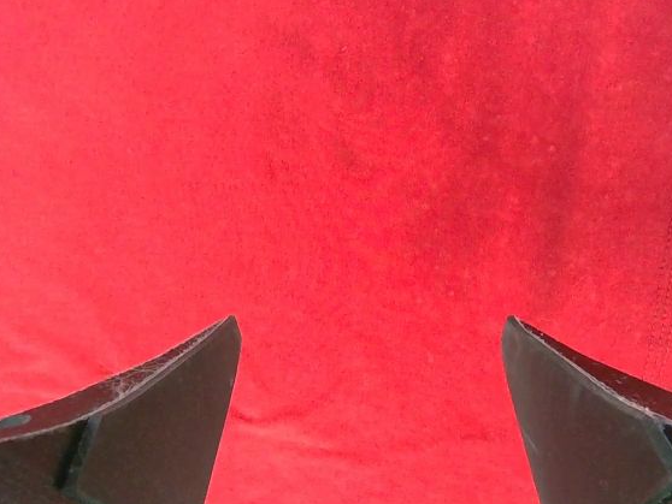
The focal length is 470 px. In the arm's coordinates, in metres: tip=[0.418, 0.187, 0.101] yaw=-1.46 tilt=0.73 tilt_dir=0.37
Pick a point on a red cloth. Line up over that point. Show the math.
Red cloth: at (370, 169)
Where the gripper would land: (409, 280)
Offset right in the picture ≈ -0.018 m
Offset up in the picture ≈ 0.054 m
Picture right, in the arm's axes = (cos(yaw), sin(yaw)) = (cos(-1.46), sin(-1.46)) = (0.111, -0.994)
Picture up, in the arm's axes = (-sin(yaw), cos(yaw)) = (0.994, 0.111)
Move = offset right · picture right + offset up · picture up = -0.018 · (0.111, -0.994) + 0.054 · (0.994, 0.111) = (0.052, 0.024) m
Goal = tip + move = (0.418, 0.187) + (0.052, 0.024) = (0.470, 0.211) m
Distance to move = √(0.052² + 0.024²) = 0.057 m
Lined up before moving (within 0.02 m)? 0.057 ≥ 0.02, so no
